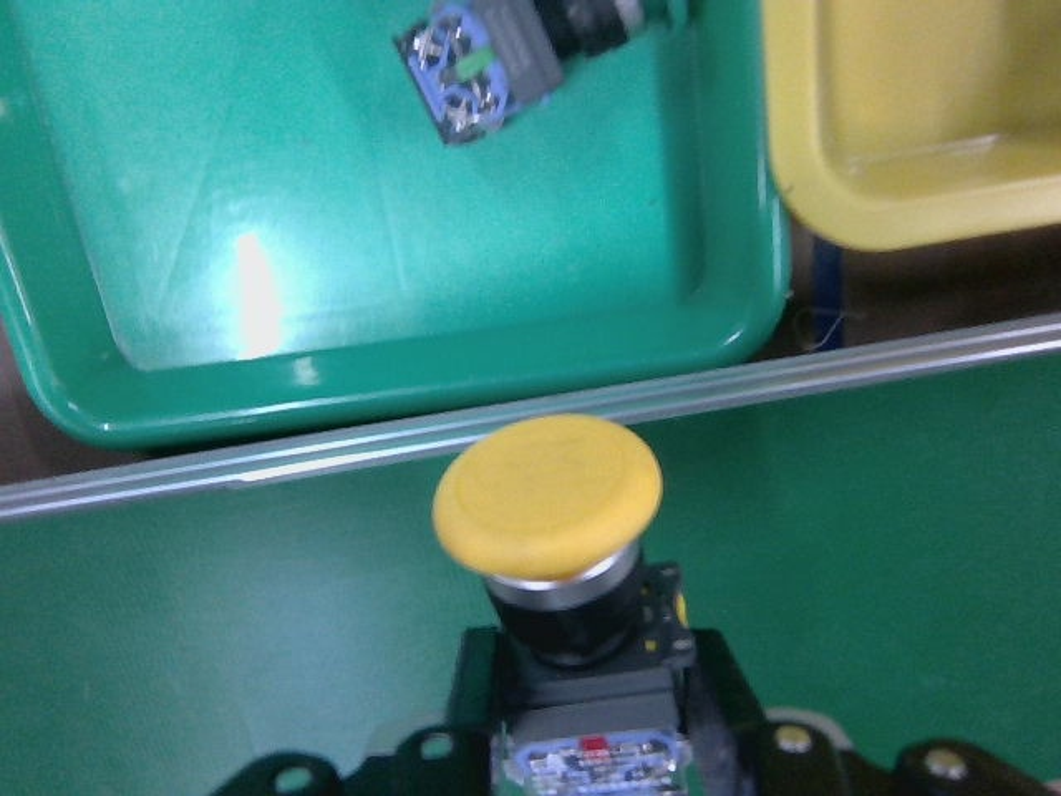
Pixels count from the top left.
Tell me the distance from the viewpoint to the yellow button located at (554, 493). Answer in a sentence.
From the lens, the yellow button located at (554, 493) is about 13.0cm away.
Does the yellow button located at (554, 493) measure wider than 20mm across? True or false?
True
